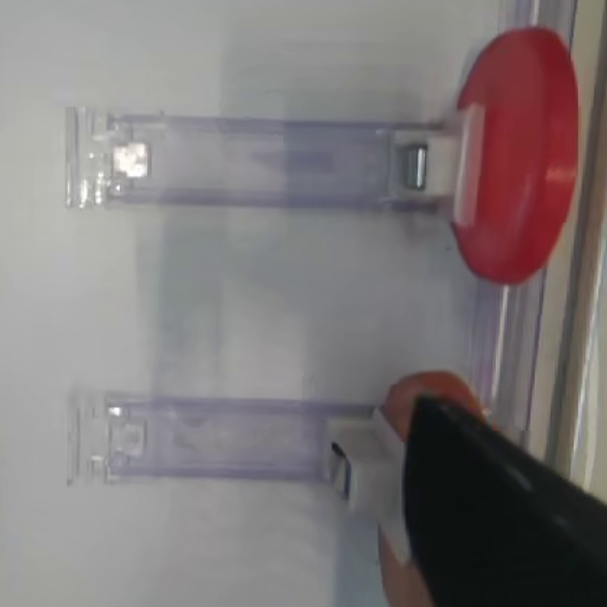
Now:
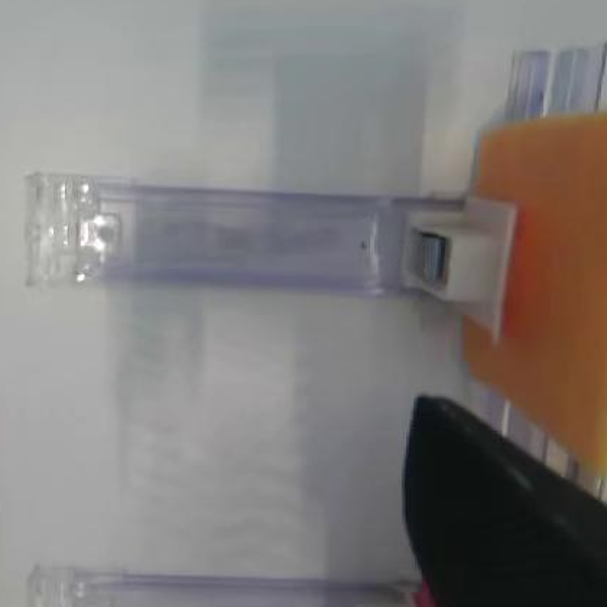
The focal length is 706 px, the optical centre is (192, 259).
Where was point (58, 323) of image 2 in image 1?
out of view
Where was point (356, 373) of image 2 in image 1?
out of view
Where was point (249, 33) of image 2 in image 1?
out of view
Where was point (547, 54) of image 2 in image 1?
out of view
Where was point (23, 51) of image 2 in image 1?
out of view
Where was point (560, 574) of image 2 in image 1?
on the gripper
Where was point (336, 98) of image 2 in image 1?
out of view
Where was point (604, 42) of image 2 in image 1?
out of view
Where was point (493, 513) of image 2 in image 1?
on the gripper
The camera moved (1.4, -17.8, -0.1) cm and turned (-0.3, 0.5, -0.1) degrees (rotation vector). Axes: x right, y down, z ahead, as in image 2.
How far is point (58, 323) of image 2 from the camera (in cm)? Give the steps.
Same point in image 1: out of view, so can't triangulate
Depth by eye ≈ 26.4 cm
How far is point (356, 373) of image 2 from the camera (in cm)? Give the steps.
Same point in image 1: out of view, so can't triangulate
Depth by eye ≈ 26.8 cm
